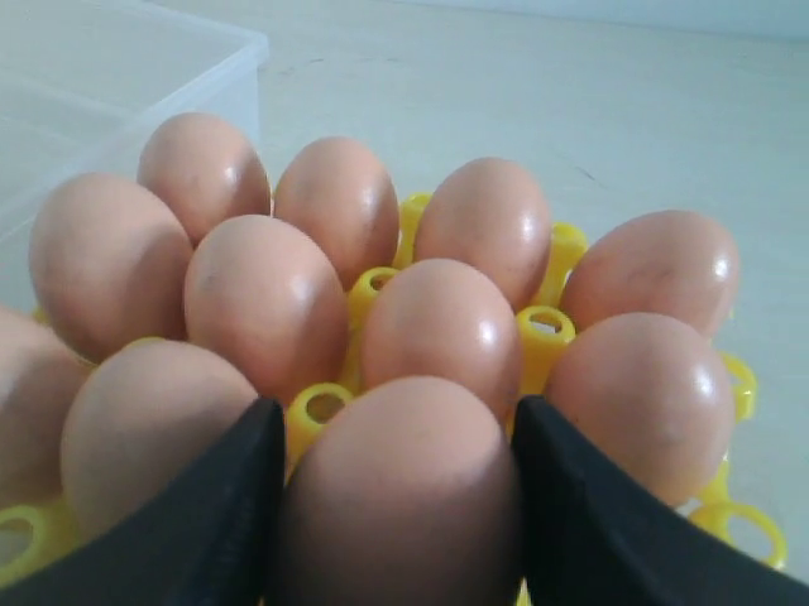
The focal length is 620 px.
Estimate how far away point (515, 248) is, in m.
0.180
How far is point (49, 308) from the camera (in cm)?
16.0
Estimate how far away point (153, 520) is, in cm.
7.7
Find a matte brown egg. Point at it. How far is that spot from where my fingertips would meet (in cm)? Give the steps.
Where the fingertips would meet: pixel (399, 442), depth ≈ 12.0 cm
Matte brown egg: pixel (398, 529), depth ≈ 8.4 cm
Ahead = object depth - fingertip depth = 8.4 - 12.0 = -3.6 cm
Right of the fingertips ≈ 0.0 cm
Down from the fingertips ≈ 0.2 cm
Straight-line distance = √(ahead² + right² + down²) = √((-3.6)² + 0.0² + 0.2²) = 3.6 cm
